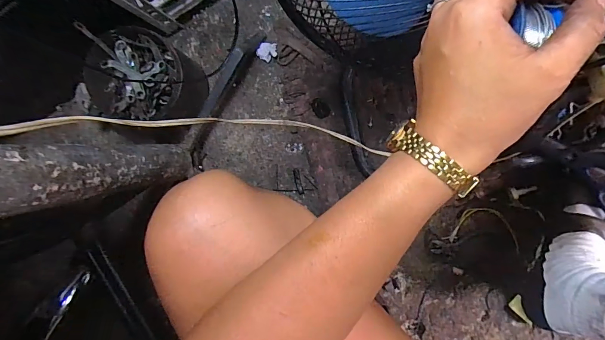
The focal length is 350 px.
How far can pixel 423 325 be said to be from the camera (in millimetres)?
598

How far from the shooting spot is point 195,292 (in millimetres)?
259

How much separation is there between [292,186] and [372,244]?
16.16 inches

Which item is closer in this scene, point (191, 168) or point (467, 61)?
point (467, 61)

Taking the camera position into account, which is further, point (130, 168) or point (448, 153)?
point (130, 168)

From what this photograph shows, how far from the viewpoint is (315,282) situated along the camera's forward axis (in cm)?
20.7

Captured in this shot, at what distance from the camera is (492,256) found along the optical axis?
0.573m

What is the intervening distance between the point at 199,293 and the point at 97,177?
0.191m

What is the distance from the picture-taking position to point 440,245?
0.582 meters

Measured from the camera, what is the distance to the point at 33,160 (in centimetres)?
29.0

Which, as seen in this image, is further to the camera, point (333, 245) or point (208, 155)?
point (208, 155)

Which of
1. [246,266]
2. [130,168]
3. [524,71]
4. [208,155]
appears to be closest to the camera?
[524,71]

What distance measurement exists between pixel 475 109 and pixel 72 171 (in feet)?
1.124

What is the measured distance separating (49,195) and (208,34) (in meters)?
0.400

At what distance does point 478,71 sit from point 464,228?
45.1 cm

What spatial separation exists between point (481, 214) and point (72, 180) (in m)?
0.561

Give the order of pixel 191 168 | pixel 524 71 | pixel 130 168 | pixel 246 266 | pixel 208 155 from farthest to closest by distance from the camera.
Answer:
pixel 208 155
pixel 191 168
pixel 130 168
pixel 246 266
pixel 524 71

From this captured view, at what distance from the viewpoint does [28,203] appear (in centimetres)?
29.2

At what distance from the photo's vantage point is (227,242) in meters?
0.261

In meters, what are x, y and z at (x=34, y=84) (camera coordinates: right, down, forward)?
(-0.448, -0.143, 0.579)

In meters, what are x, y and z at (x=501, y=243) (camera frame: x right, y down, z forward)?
(0.318, 0.118, 0.569)

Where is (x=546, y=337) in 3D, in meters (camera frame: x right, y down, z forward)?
(0.388, 0.266, 0.572)

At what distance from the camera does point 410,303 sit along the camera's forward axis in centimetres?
60.0
